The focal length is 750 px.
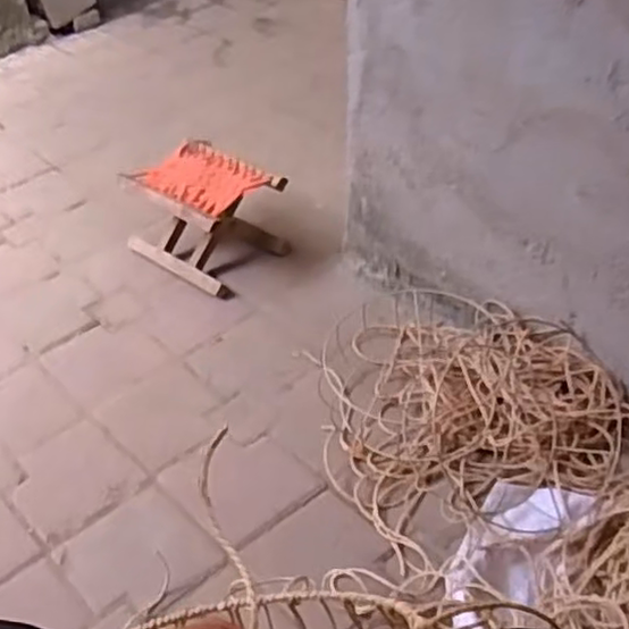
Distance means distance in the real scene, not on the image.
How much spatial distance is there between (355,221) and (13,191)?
0.940 m

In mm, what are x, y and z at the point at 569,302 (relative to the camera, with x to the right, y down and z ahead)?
(410, -13, 1281)

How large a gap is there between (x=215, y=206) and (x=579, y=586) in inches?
37.29

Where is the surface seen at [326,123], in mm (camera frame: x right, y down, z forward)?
(26, -544, 2267)

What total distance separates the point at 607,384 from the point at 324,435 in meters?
0.464

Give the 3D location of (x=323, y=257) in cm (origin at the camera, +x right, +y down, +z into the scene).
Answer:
(1.4, -12.0, 166.9)

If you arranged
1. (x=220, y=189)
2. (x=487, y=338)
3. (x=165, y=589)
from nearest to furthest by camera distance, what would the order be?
(x=165, y=589)
(x=487, y=338)
(x=220, y=189)

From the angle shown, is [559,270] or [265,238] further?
[265,238]

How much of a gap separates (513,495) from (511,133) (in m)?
0.550

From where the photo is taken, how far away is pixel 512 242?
4.275 feet

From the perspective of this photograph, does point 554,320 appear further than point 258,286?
No

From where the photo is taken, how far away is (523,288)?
1.337 metres

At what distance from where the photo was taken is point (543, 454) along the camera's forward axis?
3.989 feet

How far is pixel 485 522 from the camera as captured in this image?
112.3 centimetres

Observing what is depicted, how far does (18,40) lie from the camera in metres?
2.639

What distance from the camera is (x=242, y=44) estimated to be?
2709mm

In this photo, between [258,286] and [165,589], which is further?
[258,286]

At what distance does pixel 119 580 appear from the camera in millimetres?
1021

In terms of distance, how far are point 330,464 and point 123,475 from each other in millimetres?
345

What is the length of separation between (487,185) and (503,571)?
61.0 centimetres

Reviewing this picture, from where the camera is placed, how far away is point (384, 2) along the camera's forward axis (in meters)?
1.259

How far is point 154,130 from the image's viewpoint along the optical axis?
2135mm

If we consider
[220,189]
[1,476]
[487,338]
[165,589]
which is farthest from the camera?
[220,189]
